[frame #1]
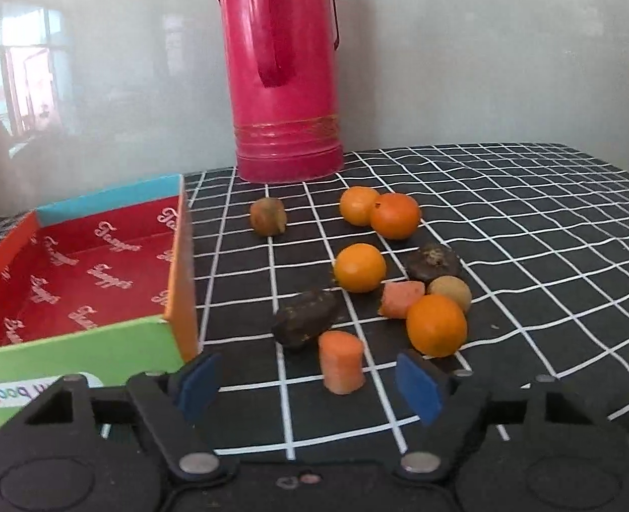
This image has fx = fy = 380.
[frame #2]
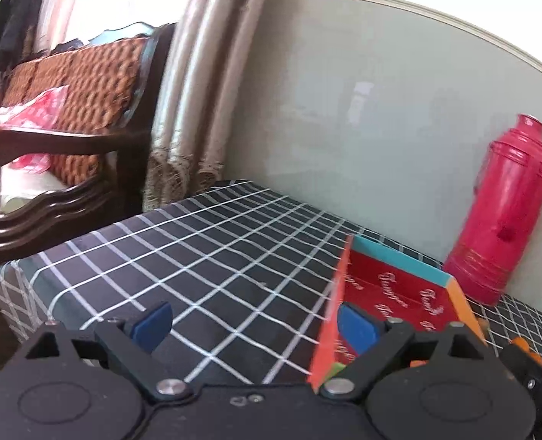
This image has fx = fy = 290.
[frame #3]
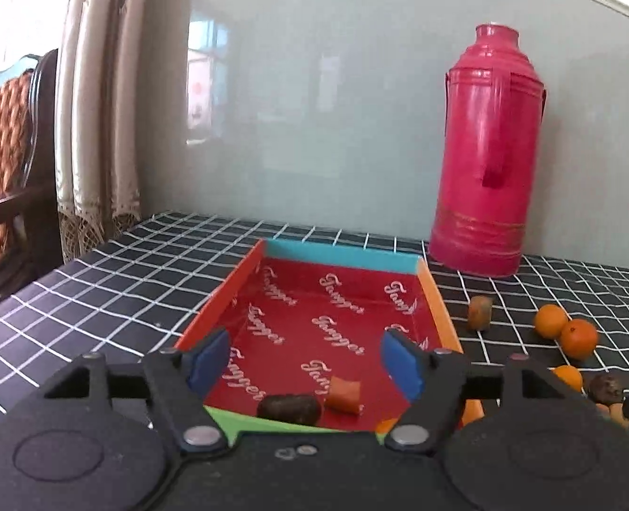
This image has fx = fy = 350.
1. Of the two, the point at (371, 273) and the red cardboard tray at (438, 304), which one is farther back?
point at (371, 273)
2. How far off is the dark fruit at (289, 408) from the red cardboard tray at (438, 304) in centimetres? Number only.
14.1
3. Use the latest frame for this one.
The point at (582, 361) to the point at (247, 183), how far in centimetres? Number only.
58.1
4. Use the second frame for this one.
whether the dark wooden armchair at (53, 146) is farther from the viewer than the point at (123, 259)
Yes
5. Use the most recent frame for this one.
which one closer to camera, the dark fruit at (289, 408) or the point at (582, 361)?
dark fruit at (289, 408)
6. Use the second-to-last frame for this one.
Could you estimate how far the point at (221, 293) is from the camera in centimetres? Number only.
26.9
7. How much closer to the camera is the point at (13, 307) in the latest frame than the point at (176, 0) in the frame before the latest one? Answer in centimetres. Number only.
45.4
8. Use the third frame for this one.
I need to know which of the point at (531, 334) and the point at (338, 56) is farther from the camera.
point at (338, 56)
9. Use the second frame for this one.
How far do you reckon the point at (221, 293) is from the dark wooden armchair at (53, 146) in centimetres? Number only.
46.0
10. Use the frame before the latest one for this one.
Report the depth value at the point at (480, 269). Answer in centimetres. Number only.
40.0
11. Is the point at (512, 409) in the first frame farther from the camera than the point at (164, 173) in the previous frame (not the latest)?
No
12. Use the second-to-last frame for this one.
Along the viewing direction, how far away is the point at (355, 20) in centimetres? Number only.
51.6
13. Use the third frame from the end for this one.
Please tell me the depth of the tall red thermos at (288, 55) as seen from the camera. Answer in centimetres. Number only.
38.7
